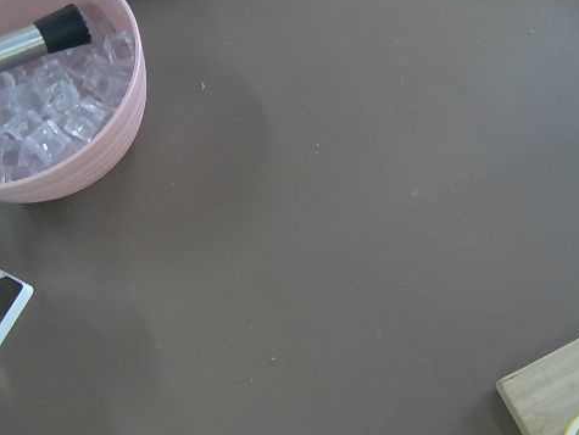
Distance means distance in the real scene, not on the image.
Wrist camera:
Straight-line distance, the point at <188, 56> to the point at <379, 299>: 291 millimetres.
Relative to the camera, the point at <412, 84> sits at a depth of 512 millimetres.
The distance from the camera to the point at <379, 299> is 441 millimetres.
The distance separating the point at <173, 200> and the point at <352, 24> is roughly 236 millimetres.
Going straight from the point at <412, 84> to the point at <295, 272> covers 203 millimetres.
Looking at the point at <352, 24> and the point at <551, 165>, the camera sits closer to the point at <551, 165>.
